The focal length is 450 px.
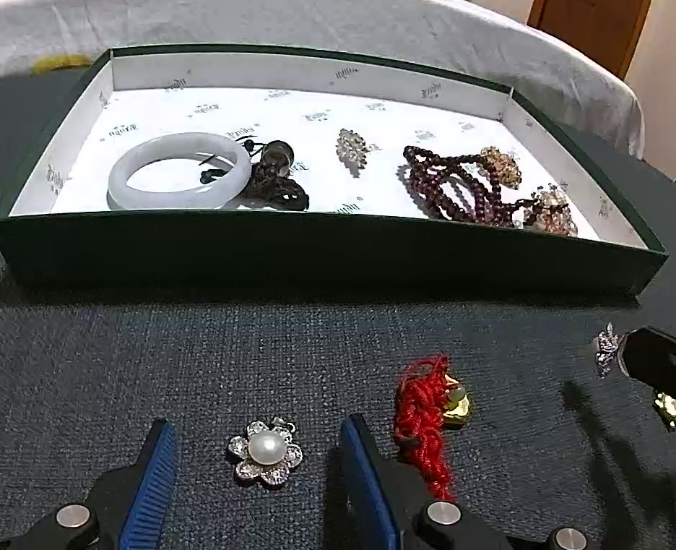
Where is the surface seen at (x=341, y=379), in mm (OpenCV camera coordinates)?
(2, 35, 147)

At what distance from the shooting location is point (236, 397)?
134 mm

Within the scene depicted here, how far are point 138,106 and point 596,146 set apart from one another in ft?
1.725

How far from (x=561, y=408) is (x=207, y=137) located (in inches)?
8.25

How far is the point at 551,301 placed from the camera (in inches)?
8.04

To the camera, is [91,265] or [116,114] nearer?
[91,265]

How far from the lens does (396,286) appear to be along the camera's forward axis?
0.599ft

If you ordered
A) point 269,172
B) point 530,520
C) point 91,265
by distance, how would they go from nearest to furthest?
point 530,520
point 91,265
point 269,172

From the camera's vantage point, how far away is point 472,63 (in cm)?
49.7

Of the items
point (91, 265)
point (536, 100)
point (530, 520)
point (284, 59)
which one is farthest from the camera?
point (536, 100)

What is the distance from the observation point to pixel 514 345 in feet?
0.581

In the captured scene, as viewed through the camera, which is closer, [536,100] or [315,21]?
[315,21]

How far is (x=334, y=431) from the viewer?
13.3 centimetres

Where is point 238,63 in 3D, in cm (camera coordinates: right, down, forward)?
(-6.7, -15.8, 29.6)

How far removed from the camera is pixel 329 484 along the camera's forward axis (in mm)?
120

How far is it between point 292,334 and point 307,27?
41.3cm

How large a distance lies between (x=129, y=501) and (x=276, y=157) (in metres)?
0.176

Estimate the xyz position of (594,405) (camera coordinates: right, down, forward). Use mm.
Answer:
(114, 52, 163)

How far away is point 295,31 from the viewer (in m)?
0.440

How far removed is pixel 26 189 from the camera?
0.493 ft

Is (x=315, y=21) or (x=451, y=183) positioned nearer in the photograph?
(x=451, y=183)

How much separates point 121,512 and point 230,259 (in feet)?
0.331

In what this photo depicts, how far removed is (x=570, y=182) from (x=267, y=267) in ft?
0.809
